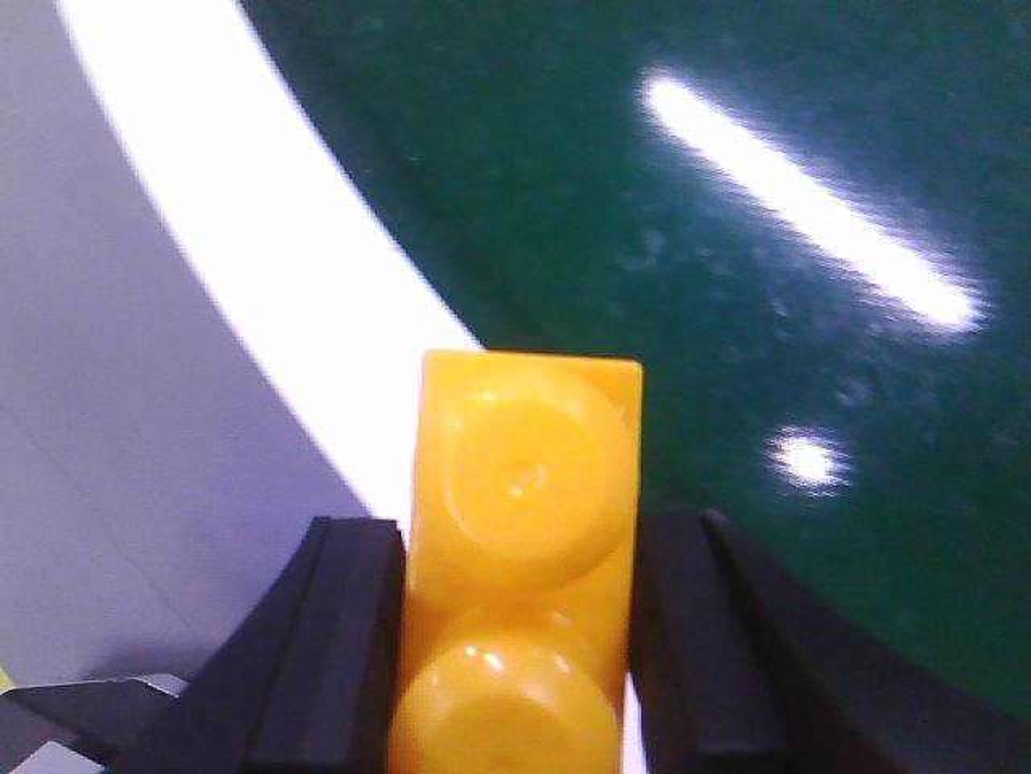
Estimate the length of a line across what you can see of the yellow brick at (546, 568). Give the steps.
Actual size ≈ 2.9 cm
Opposite edges: (407, 559), (632, 575)
Apparent size = √((632 - 407)² + (575 - 559)²) = 226 px
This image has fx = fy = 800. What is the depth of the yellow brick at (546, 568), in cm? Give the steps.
Distance = focal length × actual size / apparent size = 800 × 2.9 / 226 = 10.3 cm
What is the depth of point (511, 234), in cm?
34.6
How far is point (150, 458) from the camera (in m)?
1.116
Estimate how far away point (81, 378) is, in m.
1.130
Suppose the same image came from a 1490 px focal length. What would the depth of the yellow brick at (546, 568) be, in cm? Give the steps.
Distance = focal length × actual size / apparent size = 1490 × 2.9 / 226 = 19.1 cm
